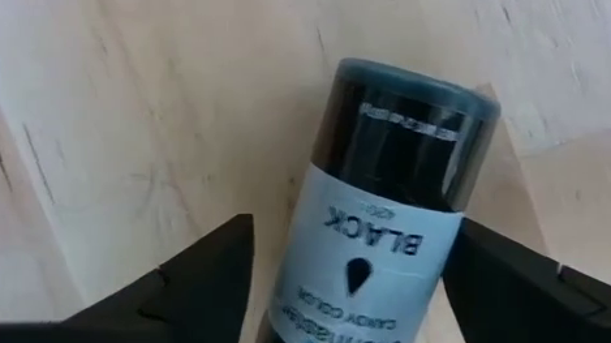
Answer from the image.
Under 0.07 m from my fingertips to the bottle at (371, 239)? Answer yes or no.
yes
